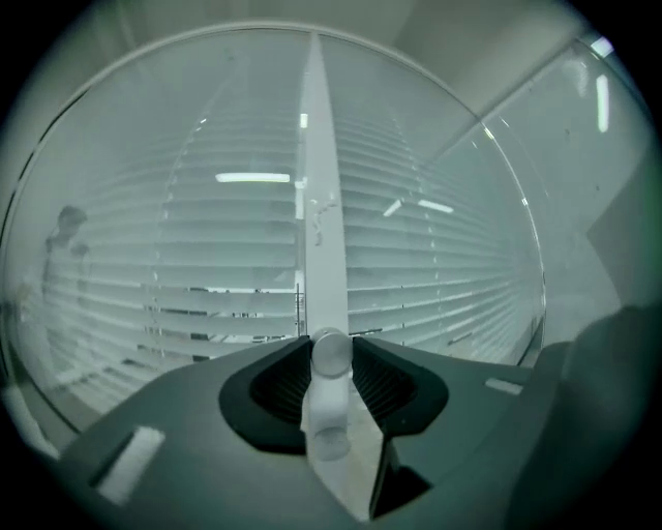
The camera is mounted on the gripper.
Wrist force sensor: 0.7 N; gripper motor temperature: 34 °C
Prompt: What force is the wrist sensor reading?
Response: The wrist force sensor is reading 0.7 N.

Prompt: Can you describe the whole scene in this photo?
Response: A gripper with black jaws is in front of a glass window or partition with horizontal blinds and a pale vertical bar down the middle. Bright strip lights and a faint figure of a person show in the glass. The view is a round fisheye image with a greenish tint and dark corners.

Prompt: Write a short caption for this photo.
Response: A fisheye view of a black-jawed gripper at a white fitting in front of glass and horizontal blinds.

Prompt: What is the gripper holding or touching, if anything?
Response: Apparently a white handle-like part with rounded ends

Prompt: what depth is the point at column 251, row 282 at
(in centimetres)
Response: 13.7 centimetres

